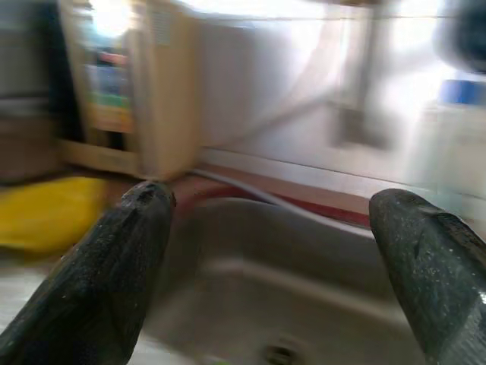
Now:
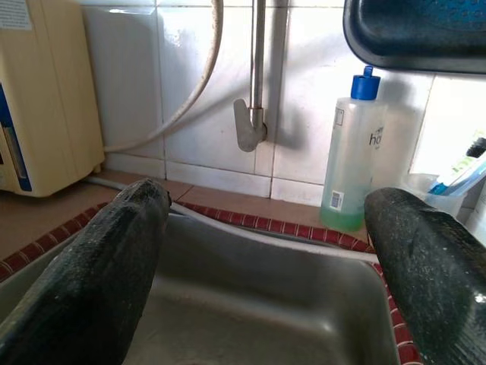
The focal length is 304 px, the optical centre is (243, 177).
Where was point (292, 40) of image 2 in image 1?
[390, 47]
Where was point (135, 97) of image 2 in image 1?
[232, 98]
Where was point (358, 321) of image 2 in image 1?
hidden
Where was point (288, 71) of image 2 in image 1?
[384, 74]
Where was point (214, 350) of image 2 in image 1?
[299, 330]
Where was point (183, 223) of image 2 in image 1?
[274, 213]
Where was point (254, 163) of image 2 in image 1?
[340, 161]
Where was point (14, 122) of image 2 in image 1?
[144, 118]
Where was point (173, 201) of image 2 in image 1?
[265, 193]
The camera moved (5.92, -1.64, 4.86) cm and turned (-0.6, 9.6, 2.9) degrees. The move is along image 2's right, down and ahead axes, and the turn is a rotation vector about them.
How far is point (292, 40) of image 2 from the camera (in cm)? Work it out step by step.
Match in image 1: (390, 47)
Lens distortion: small
Corrected for the turn = (390, 47) rotated by (0.6, -9.6, -2.9) degrees = (326, 46)
Parallax in x = 326 - 292 = 34 px
Pixels from centre = 326 - 243 = 83 px
Depth = (focal length × move right - pixels from centre × move ahead) / parallax = (304 × 5.92 - 83 × 4.86) / 34 = (1799.68 - 403.38) / 34 = 1396.3 / 34 = 41.1 cm
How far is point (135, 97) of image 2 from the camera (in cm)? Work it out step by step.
Match in image 1: (232, 98)
Lens distortion: small
Corrected for the turn = (232, 98) rotated by (0.6, -9.6, -2.9) degrees = (176, 95)
Parallax in x = 176 - 135 = 41 px
Pixels from centre = 176 - 243 = -67 px
Depth = (focal length × move right - pixels from centre × move ahead) / parallax = (304 × 5.92 - (-67) × 4.86) / 41 = (1799.68 - (-325.62)) / 41 = 2125.3 / 41 = 51.8 cm
